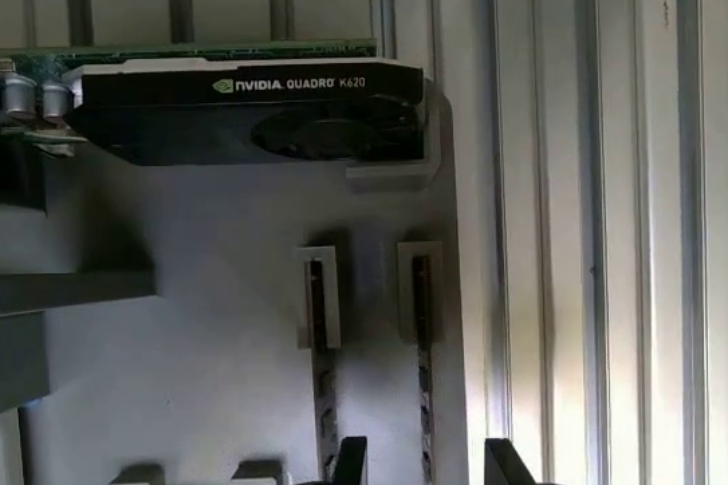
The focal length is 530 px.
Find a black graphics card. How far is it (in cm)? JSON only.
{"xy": [154, 110], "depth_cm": 12.8}
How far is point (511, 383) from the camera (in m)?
0.21
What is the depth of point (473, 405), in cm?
21.0
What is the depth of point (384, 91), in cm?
12.9
